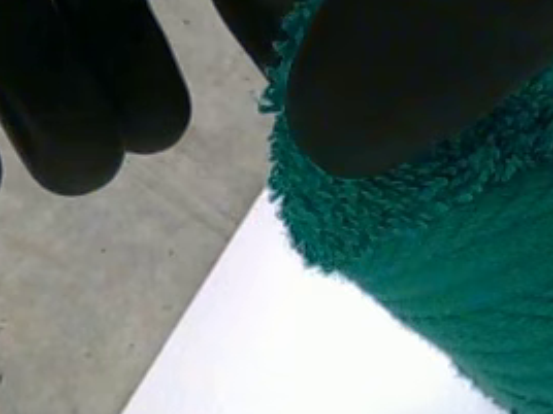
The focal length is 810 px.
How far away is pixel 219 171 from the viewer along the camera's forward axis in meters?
0.702

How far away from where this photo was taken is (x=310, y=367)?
446mm

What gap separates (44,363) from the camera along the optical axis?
2.083 ft

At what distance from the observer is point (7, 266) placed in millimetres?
624

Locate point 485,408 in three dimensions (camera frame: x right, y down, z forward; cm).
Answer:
(7.8, 7.7, 32.0)

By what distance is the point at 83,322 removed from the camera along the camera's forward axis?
64.9 centimetres

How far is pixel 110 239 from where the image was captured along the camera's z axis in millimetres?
660

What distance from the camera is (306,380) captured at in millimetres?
440

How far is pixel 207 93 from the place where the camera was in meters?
0.699

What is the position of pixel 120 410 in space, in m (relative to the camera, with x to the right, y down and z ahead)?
(-0.129, 0.169, 0.659)

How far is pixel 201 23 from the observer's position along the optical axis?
69.8cm
